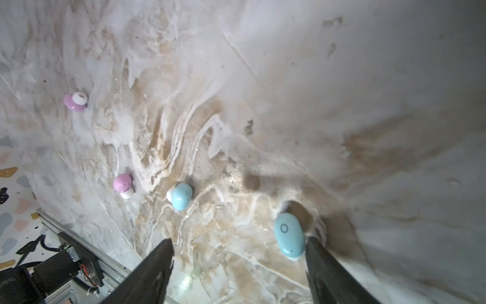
How far left or right of the fingertips is the tiny blue earbud at 289,234?

Right 0.029m

